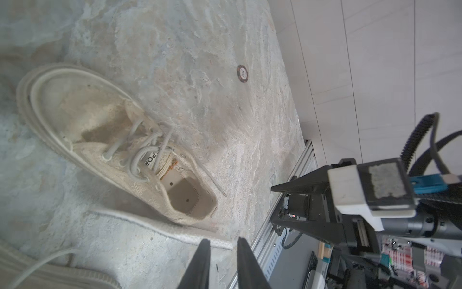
### Tell me how to nudge the arm so it's aiming right at the shoe at (80, 113). Report lengths in mm. A rough figure will do.
147 mm to the left, 46 mm up

### How far should the end effector advance along its axis to be level with the shoe at (80, 113) in mm? A rough figure will do.
Approximately 102 mm

